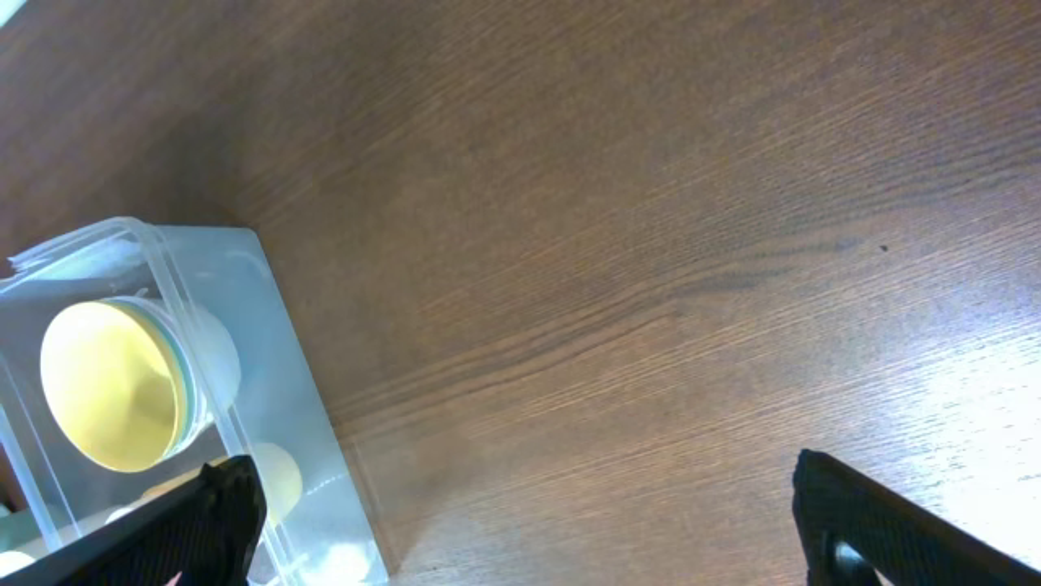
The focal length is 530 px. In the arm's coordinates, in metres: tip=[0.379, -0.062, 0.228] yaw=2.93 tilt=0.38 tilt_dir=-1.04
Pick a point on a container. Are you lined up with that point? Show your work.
Container: at (182, 274)
Going straight down, the gripper lands at: (621, 292)
Offset right in the image ≈ -0.244 m
Offset up in the image ≈ 0.013 m
Image right, in the arm's axes = (cos(yaw), sin(yaw)) = (cos(2.93), sin(2.93)) = (-0.978, 0.210)
Image up, in the arm's axes = (-sin(yaw), cos(yaw)) = (-0.210, -0.978)
Move = offset right * image right + offset up * image up = -0.244 * (-0.978, 0.210) + 0.013 * (-0.210, -0.978) = (0.236, -0.064) m
Goal = tip + move = (0.379, -0.062) + (0.236, -0.064) = (0.615, -0.126) m
Length of the move = sqrt(0.236^2 + (-0.064)^2) = 0.245 m
Lined up (within 0.02 m)? 0.245 >= 0.02, so no
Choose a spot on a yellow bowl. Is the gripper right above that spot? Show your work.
Yellow bowl: at (109, 368)
Going straight down, the gripper lands at: (621, 292)
Offset right in the image ≈ -0.336 m
Offset up in the image ≈ -0.057 m
Image right, in the arm's axes = (cos(yaw), sin(yaw)) = (cos(2.93), sin(2.93)) = (-0.978, 0.210)
Image up, in the arm's axes = (-sin(yaw), cos(yaw)) = (-0.210, -0.978)
Move = offset right * image right + offset up * image up = -0.336 * (-0.978, 0.210) + (-0.057) * (-0.210, -0.978) = (0.341, -0.015) m
Goal = tip + move = (0.379, -0.062) + (0.341, -0.015) = (0.720, -0.077) m
Length of the move = sqrt(0.341^2 + (-0.015)^2) = 0.341 m
Lined up (within 0.02 m)? 0.341 >= 0.02, so no
